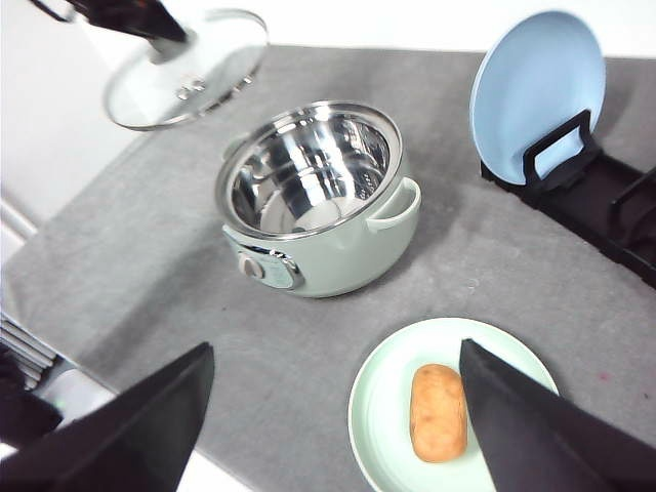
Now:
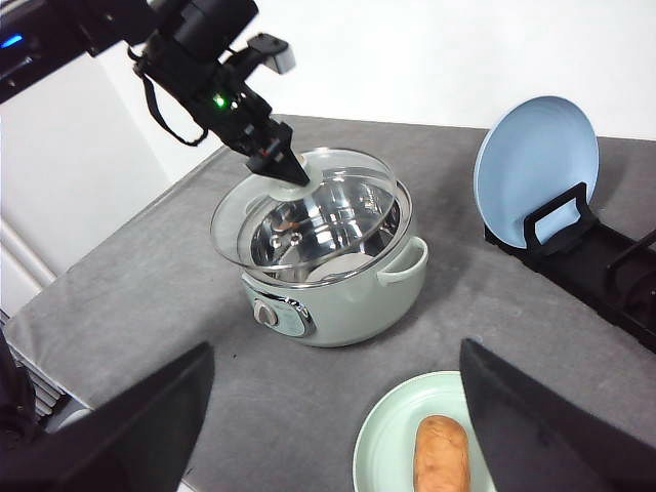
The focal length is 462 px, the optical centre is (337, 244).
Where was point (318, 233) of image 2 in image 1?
[302, 177]
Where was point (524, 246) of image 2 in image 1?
[523, 182]
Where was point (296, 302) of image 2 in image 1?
[282, 254]
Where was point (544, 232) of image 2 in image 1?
[544, 166]
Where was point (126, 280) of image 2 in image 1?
[106, 233]
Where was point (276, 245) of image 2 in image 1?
[258, 193]
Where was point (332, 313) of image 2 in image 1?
[321, 263]
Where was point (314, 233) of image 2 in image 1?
[298, 177]
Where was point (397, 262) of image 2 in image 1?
[388, 207]
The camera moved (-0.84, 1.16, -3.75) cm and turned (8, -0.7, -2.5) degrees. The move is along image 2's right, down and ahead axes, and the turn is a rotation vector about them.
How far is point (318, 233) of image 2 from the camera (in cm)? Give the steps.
Match in image 1: (302, 177)
Lens distortion: small
With the camera's turn undone = (302, 177) rotated by (-8, 0.7, 2.5) degrees = (310, 241)
Shift in x = 310 - 318 = -8 px, too small to triangulate
Depth by eye ~ 63.3 cm
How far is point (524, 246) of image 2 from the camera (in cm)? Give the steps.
Match in image 1: (523, 182)
Lens distortion: small
With the camera's turn undone = (523, 182) rotated by (-8, 0.7, 2.5) degrees = (529, 255)
Shift in y = 255 - 246 = 9 px, too small to triangulate
Depth by eye ~ 62.7 cm
